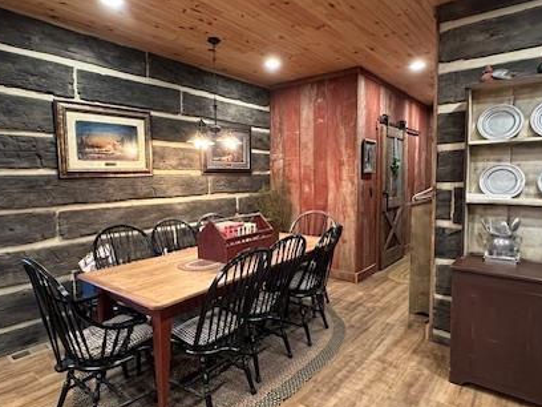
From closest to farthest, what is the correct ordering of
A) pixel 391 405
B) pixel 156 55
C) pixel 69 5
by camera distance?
pixel 391 405, pixel 69 5, pixel 156 55

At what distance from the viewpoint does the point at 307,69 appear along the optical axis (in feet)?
14.3

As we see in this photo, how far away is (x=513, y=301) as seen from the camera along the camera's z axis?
2116 millimetres

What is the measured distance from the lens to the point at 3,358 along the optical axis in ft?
8.72

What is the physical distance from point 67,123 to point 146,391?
2.29m

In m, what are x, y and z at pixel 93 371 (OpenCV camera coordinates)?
(-0.94, 0.88, 1.78)

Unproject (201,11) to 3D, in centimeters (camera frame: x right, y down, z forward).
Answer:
(-57, -154, 272)

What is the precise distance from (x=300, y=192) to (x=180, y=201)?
1.79 meters

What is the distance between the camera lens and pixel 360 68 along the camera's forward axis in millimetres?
4285

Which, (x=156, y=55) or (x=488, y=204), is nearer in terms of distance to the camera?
(x=488, y=204)

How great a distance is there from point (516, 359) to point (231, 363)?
174cm

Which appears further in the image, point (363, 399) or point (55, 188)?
point (55, 188)

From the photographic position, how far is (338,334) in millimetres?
3103

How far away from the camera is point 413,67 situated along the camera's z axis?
14.2 ft

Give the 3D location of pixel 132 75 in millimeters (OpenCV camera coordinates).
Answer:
(-1412, -1296, 3409)

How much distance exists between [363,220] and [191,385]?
120 inches

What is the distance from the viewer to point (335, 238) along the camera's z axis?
9.70ft

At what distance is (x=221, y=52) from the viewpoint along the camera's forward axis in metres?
3.67

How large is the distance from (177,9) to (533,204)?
2.92 metres

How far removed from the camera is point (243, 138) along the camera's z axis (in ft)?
15.5

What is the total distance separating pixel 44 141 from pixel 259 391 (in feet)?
8.56

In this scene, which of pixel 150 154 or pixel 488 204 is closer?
pixel 488 204

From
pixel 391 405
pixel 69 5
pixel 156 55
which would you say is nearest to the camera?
pixel 391 405
